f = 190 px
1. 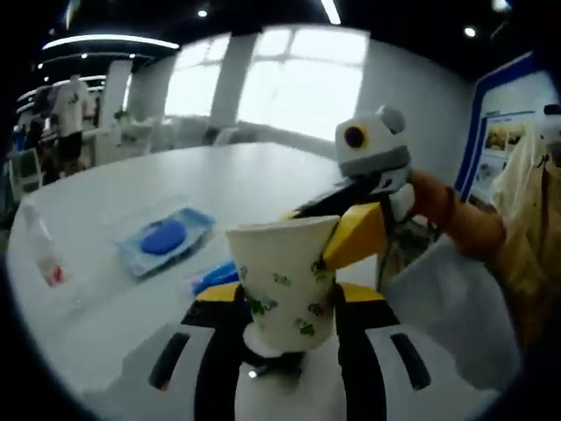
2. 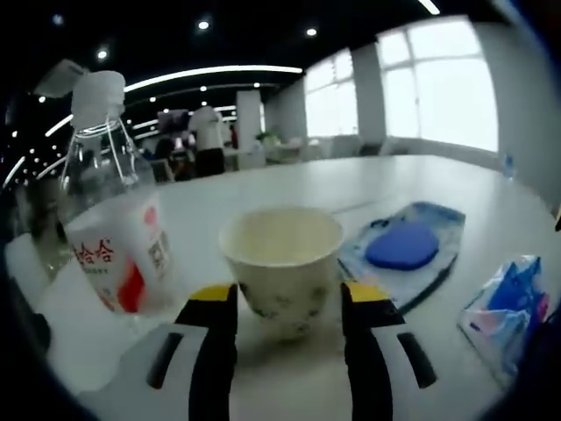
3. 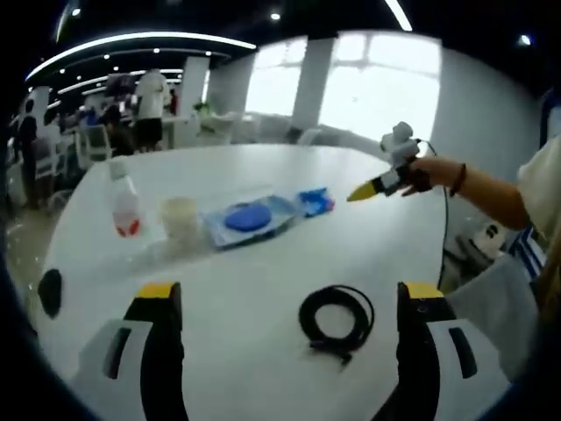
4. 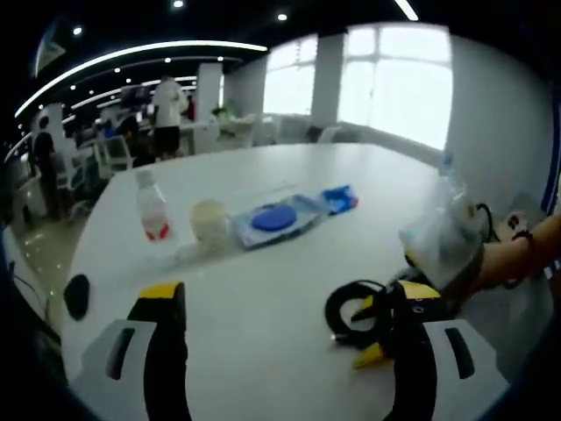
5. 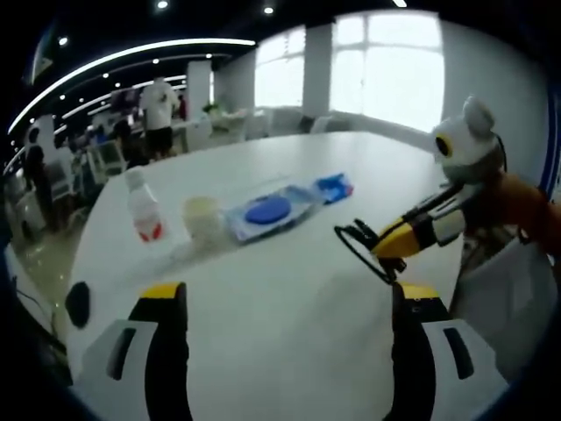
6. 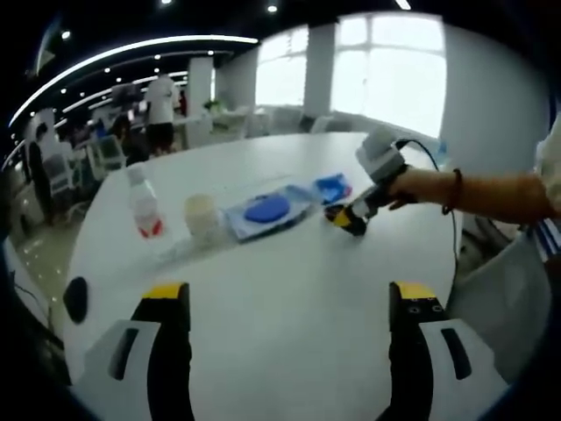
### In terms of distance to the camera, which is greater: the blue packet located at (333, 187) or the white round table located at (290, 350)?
In terms of distance to the camera, between the blue packet located at (333, 187) and the white round table located at (290, 350) the larger belongs to the blue packet.

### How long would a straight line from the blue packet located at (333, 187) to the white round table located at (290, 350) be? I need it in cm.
Measured point to point, the blue packet located at (333, 187) and the white round table located at (290, 350) are 43.4 cm apart.

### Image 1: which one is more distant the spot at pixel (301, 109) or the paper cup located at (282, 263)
Between the spot at pixel (301, 109) and the paper cup located at (282, 263), the more distant from the lens is the spot at pixel (301, 109).

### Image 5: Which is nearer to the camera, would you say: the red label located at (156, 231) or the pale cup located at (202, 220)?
Between the red label located at (156, 231) and the pale cup located at (202, 220), the lens is nearest to the red label.

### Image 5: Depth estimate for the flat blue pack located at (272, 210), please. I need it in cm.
The depth at the flat blue pack located at (272, 210) is 40.8 cm.

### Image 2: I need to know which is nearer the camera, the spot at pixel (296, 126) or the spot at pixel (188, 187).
Looking at the spot at pixel (296, 126) and the spot at pixel (188, 187), the camera sits closer to the spot at pixel (188, 187).

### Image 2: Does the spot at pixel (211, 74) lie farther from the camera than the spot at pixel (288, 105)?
nope

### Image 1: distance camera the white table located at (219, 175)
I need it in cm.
Seen from the camera, the white table located at (219, 175) lies at a depth of 72.1 cm.

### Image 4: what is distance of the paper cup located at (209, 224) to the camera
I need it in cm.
Measured from the camera, the paper cup located at (209, 224) is 28.9 cm away.

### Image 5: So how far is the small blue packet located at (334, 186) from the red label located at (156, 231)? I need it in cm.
The Euclidean distance from the small blue packet located at (334, 186) to the red label located at (156, 231) measures 45.1 cm.

